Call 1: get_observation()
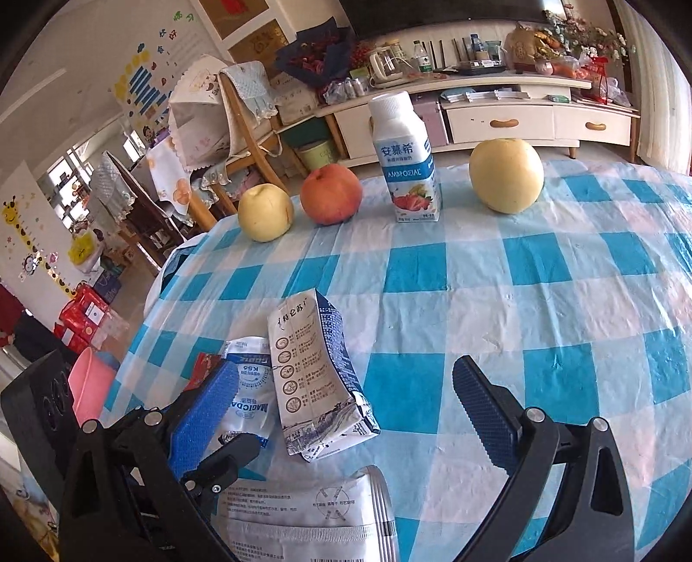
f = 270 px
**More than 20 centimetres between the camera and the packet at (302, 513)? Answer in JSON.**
{"value": false}

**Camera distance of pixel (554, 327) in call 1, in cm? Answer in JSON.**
{"value_cm": 14.7}

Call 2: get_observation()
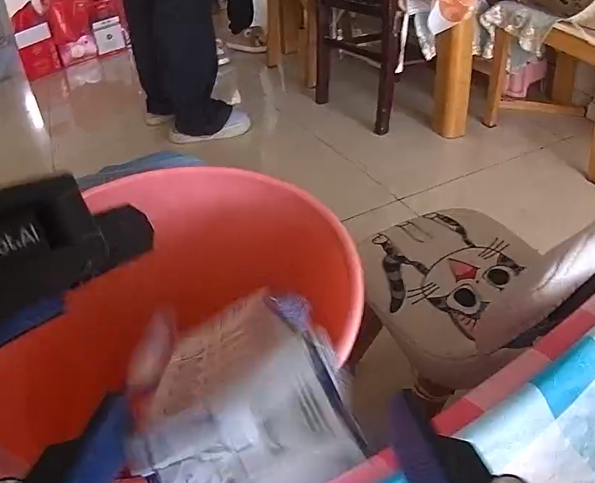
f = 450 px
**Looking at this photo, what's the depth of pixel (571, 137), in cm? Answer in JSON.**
{"value_cm": 138.2}

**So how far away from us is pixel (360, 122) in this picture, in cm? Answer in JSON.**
{"value_cm": 145.6}

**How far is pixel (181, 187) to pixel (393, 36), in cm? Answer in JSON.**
{"value_cm": 109.8}

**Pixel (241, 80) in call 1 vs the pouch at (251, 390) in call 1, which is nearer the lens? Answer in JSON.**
{"value": "pouch at (251, 390) in call 1"}

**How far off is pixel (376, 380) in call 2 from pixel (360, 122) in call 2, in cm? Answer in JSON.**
{"value_cm": 97.5}

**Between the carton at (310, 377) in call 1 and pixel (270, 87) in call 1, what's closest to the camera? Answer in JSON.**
{"value": "carton at (310, 377) in call 1"}

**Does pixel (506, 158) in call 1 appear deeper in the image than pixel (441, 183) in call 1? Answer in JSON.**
{"value": false}

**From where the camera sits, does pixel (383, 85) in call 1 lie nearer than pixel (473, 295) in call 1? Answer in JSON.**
{"value": false}

